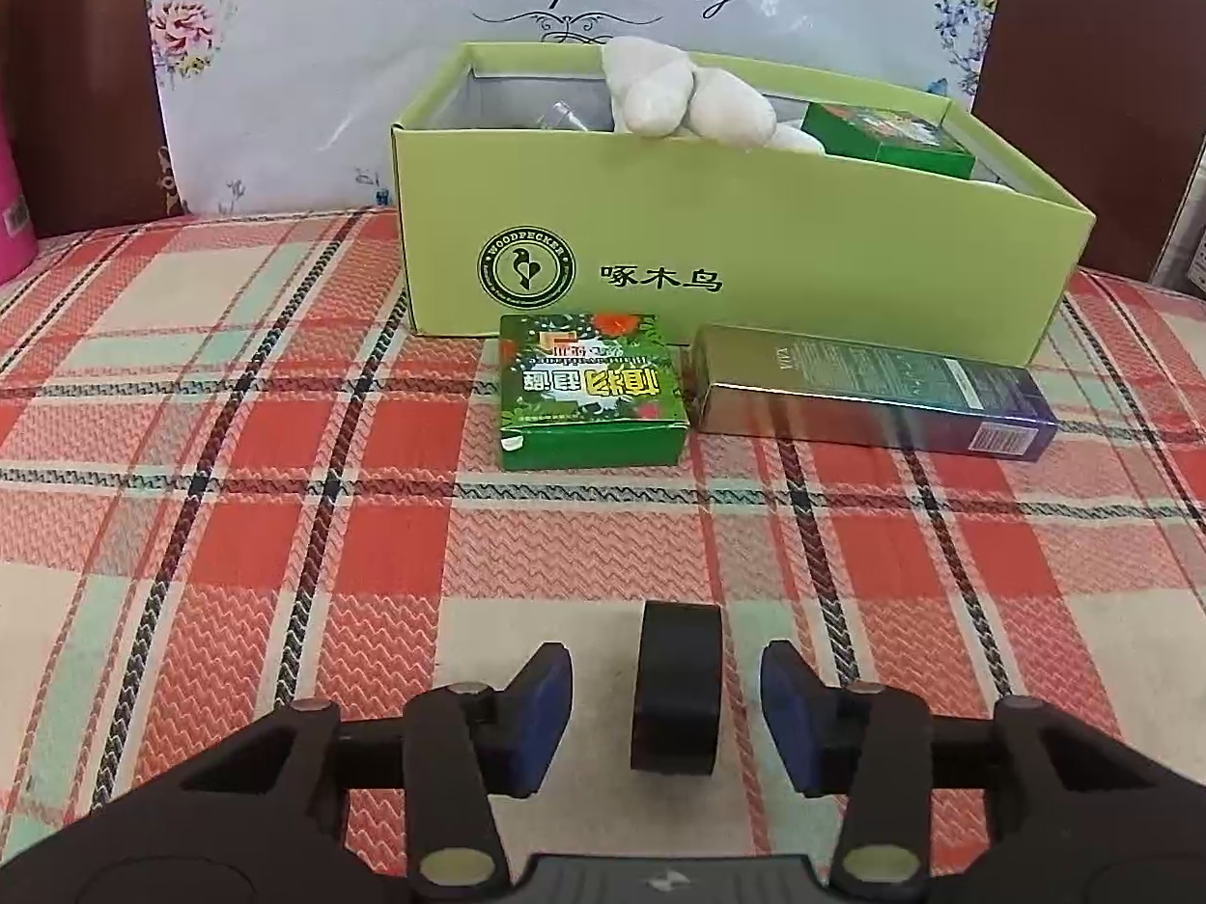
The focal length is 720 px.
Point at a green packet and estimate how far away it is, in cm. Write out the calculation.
Position in the image: (588, 385)
Opposite edges: (500, 392), (679, 389)
Size in pixels = sqrt((679 - 500)^2 + (392 - 389)^2) = 179 px
True size ≈ 5.8 cm
Depth = focal length * true size / size in pixels = 720 * 5.8 / 179 = 23.3 cm
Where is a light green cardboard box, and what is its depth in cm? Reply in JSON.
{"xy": [689, 232], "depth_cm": 24.7}
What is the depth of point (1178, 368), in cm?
34.7
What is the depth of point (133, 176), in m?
0.324
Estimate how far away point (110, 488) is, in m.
0.197
